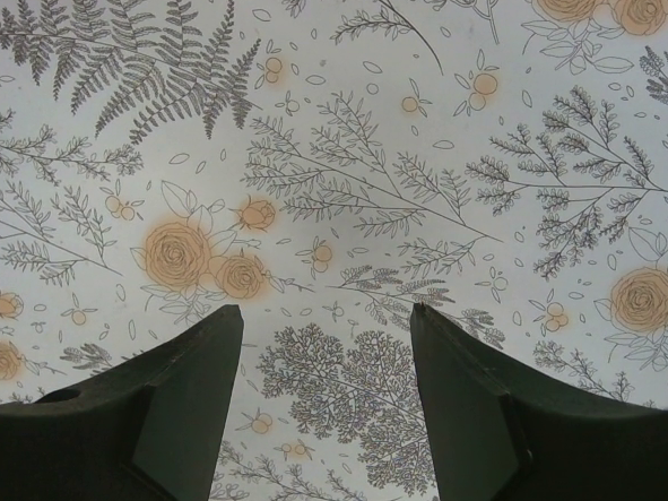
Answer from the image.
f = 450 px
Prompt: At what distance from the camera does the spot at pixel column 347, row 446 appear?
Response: 11.2 inches

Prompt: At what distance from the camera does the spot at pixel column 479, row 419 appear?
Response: 3.3 inches

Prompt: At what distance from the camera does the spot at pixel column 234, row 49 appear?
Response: 9.7 inches

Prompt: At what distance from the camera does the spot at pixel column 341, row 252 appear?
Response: 10.4 inches

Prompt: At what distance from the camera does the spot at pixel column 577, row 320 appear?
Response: 10.4 inches

